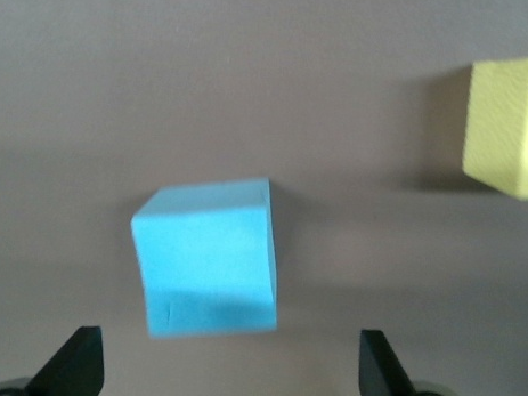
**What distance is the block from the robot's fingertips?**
About 41 mm

